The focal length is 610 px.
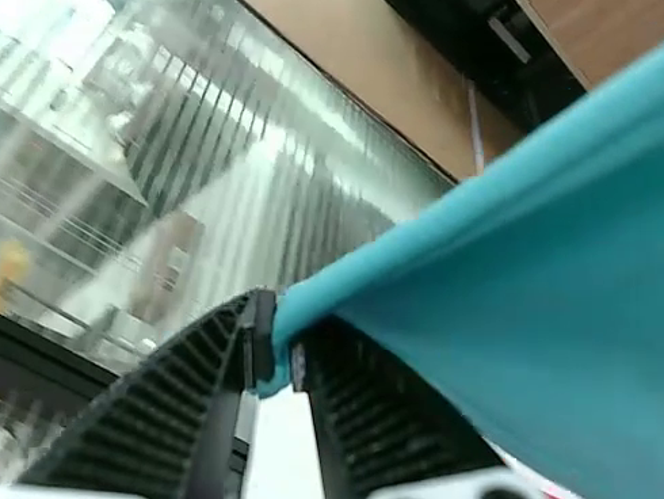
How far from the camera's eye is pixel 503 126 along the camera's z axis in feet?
6.12

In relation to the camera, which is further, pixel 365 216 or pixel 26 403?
pixel 365 216

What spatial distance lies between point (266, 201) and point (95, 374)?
0.49 metres

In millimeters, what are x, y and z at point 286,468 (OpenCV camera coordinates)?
(-45, 217, 619)

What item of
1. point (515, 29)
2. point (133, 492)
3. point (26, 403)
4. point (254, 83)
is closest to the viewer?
point (133, 492)

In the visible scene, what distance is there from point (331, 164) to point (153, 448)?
1.13 metres

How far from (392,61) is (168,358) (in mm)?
1500

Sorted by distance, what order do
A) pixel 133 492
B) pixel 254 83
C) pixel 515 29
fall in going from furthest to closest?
pixel 515 29, pixel 254 83, pixel 133 492

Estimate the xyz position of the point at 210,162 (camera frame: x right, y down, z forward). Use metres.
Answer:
(-0.199, -0.143, 0.990)

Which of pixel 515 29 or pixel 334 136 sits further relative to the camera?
pixel 515 29

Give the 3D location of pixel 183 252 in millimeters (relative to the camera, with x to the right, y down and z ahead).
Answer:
(-215, 5, 882)

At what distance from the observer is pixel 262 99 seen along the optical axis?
1.14 meters

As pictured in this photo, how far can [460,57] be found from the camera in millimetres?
1851

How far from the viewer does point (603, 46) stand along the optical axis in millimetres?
1381

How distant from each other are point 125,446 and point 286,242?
3.094 ft

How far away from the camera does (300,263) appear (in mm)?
1027

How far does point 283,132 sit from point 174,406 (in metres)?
1.08

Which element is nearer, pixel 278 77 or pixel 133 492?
pixel 133 492

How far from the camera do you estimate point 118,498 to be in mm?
79

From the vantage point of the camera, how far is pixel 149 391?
0.10m

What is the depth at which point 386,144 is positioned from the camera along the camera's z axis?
137.9 centimetres

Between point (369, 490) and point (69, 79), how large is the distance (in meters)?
0.91

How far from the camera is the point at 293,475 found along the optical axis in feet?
1.99
